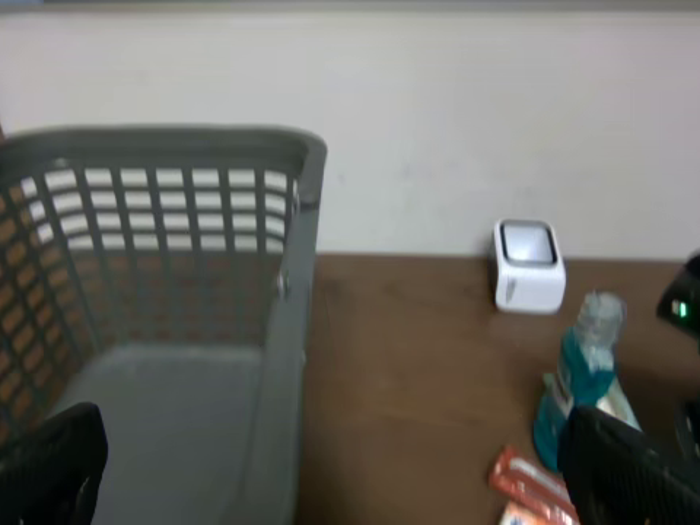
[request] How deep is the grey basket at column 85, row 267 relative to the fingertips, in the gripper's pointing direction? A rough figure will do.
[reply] 35 centimeters
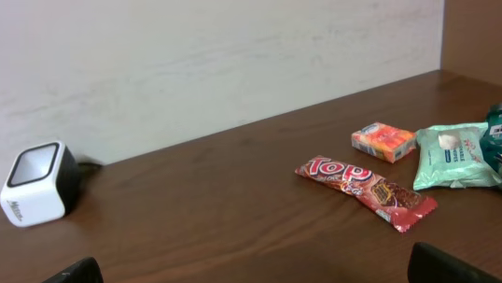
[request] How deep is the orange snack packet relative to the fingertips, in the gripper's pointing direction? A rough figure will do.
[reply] 32 centimeters
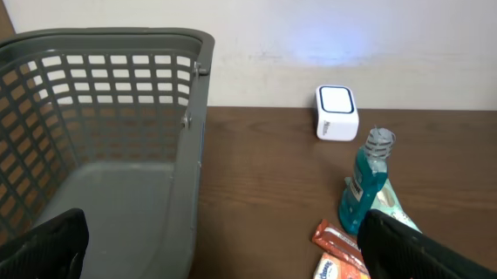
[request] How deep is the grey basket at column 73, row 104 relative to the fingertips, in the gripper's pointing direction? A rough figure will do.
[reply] 35 centimeters
